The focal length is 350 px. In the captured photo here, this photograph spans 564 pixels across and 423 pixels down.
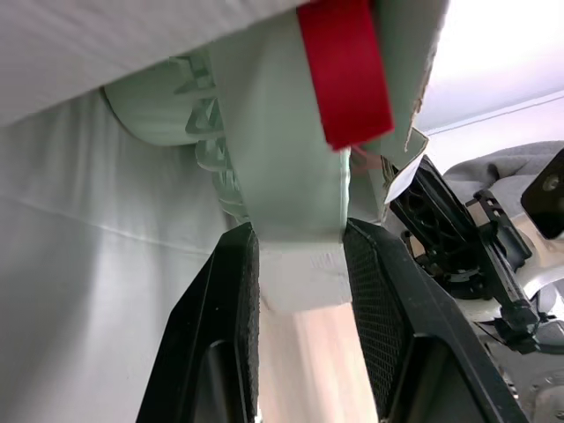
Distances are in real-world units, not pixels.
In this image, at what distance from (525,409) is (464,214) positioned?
0.477 feet

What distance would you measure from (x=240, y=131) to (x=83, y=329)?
70 mm

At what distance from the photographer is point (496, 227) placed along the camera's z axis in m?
0.178

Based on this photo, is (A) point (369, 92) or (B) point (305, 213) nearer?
(A) point (369, 92)

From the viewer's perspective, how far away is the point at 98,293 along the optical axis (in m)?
0.102

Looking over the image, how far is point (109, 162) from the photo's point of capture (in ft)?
0.396

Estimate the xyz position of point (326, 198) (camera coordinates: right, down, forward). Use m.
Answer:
(0.010, -0.003, 0.080)

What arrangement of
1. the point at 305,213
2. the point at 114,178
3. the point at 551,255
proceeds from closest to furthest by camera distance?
the point at 305,213 < the point at 114,178 < the point at 551,255

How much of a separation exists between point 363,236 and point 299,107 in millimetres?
32

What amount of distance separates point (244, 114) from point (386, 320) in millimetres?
48

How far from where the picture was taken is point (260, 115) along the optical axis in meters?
0.067

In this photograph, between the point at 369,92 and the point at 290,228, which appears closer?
the point at 369,92

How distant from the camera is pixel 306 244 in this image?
0.311 ft

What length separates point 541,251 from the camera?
17.1 cm

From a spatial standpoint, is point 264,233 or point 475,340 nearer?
point 475,340

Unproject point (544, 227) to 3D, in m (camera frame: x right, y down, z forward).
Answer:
(0.130, 0.008, 0.171)

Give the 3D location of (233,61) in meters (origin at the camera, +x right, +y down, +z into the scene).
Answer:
(-0.009, -0.027, 0.062)

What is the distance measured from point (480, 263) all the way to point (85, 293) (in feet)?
0.568

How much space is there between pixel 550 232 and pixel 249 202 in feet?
0.539

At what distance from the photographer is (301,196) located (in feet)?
0.262

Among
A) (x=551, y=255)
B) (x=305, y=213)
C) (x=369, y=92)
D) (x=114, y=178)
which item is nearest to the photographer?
(x=369, y=92)

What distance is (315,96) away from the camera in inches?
2.45

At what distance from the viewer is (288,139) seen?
0.226ft
